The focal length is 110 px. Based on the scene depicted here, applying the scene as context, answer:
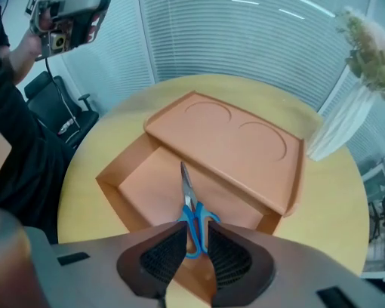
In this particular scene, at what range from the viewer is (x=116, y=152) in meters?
0.26

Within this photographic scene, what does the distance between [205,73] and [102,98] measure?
3.517 ft

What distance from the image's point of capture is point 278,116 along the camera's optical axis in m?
0.32

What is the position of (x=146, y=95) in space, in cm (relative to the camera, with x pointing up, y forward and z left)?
(23.8, 42.6, 18.4)

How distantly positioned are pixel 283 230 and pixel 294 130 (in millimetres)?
302

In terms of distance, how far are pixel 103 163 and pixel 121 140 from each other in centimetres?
7.8

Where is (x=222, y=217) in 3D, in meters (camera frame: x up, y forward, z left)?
(-0.101, 0.161, -0.047)

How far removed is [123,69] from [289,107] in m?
1.06

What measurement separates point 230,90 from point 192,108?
314mm

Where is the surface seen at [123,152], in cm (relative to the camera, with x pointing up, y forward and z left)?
(0.4, 19.6, 12.7)

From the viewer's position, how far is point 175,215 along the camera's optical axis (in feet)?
0.54

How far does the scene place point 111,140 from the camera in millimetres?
288

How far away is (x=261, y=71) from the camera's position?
49.7 cm

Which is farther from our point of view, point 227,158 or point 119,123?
point 119,123

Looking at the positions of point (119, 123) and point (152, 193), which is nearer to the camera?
point (152, 193)

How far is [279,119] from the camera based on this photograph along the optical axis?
314 mm

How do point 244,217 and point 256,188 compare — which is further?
point 244,217

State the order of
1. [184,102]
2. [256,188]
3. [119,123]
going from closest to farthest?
[256,188] → [184,102] → [119,123]

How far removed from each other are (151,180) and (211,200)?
11.6 centimetres

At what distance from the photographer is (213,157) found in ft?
0.49

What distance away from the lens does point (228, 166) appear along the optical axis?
0.14 metres

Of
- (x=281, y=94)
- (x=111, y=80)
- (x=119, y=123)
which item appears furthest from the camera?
(x=111, y=80)

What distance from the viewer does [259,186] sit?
0.12 m
